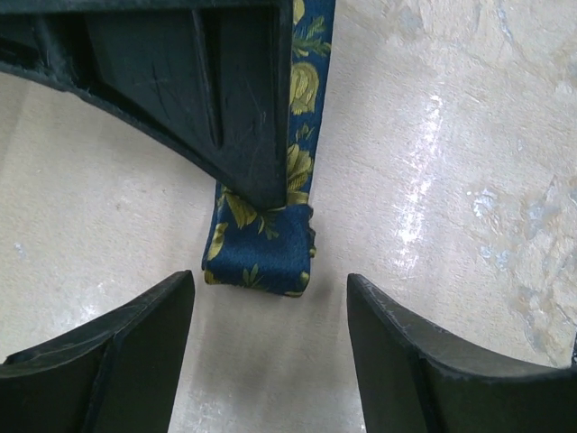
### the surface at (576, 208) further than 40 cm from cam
no

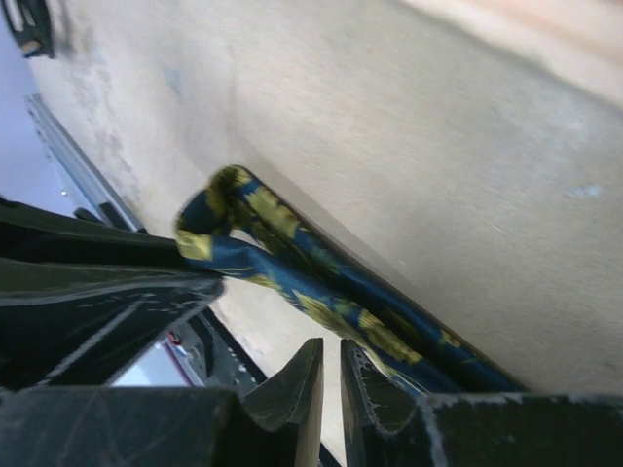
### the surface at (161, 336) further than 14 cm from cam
yes

